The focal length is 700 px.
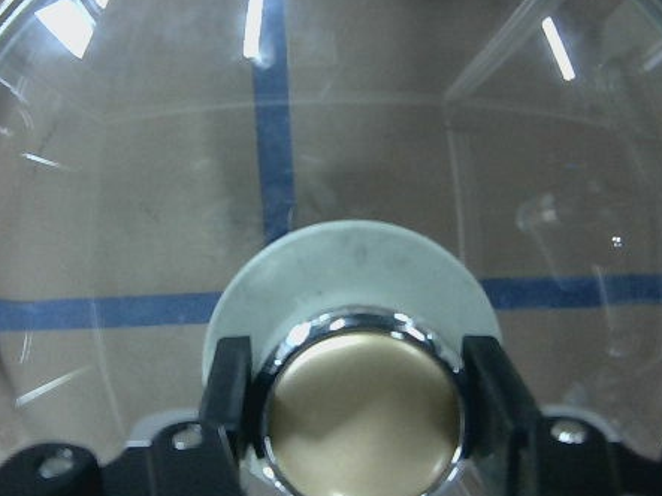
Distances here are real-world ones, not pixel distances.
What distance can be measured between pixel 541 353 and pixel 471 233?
0.04 m

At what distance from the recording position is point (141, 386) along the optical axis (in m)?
0.22

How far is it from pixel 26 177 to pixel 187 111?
1.98 inches

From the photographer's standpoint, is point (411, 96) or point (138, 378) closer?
point (411, 96)

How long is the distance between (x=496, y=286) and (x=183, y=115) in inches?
4.15

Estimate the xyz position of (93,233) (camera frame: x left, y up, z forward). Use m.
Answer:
(0.070, 0.004, 0.204)

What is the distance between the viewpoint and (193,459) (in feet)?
0.35

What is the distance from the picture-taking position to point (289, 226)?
20.9 cm

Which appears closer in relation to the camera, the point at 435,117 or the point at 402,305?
the point at 402,305

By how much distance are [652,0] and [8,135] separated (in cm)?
17.8

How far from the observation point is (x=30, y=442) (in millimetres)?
217

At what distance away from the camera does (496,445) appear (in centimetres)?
13.1

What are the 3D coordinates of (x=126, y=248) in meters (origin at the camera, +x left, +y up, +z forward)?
(0.061, 0.000, 0.207)

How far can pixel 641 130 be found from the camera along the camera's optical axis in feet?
0.63

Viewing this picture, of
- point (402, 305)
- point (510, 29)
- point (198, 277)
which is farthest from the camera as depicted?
point (198, 277)

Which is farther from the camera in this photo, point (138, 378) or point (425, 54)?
point (138, 378)

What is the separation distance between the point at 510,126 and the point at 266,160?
69 mm

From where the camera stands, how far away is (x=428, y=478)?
13.6 cm

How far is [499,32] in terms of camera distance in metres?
0.19

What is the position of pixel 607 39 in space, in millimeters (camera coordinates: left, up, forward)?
(-74, 56, 186)

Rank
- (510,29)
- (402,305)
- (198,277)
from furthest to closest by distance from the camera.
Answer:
(198,277) > (510,29) > (402,305)

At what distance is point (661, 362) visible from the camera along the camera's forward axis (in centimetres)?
21.2

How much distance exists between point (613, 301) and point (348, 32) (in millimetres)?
110
